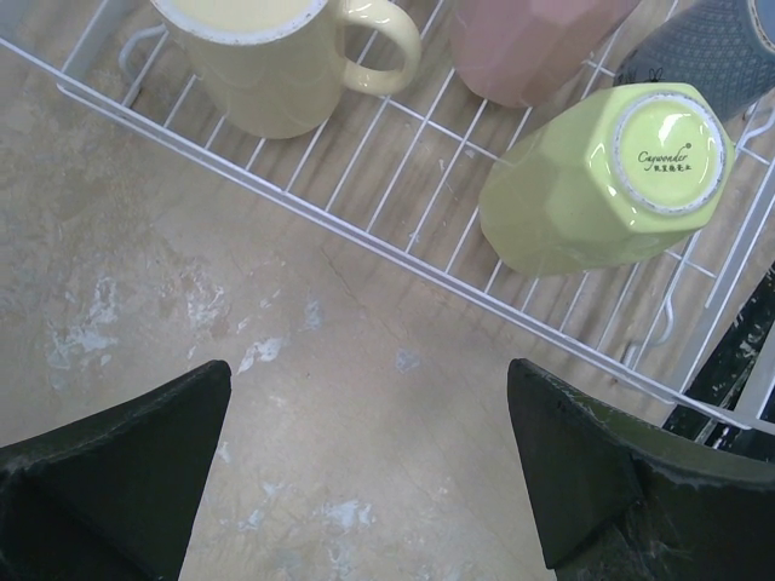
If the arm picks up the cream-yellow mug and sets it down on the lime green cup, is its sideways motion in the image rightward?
Yes
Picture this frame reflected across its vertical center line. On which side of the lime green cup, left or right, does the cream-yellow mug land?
Right
